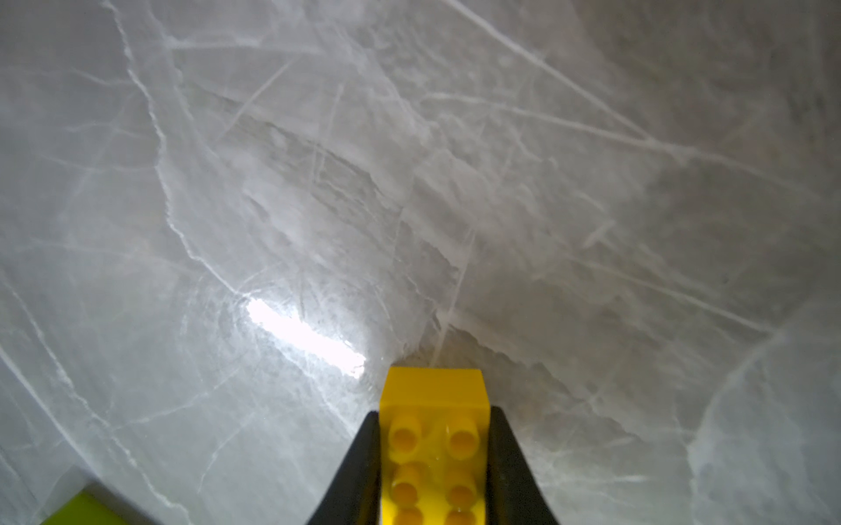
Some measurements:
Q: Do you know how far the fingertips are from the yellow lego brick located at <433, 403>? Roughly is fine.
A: ~2 centimetres
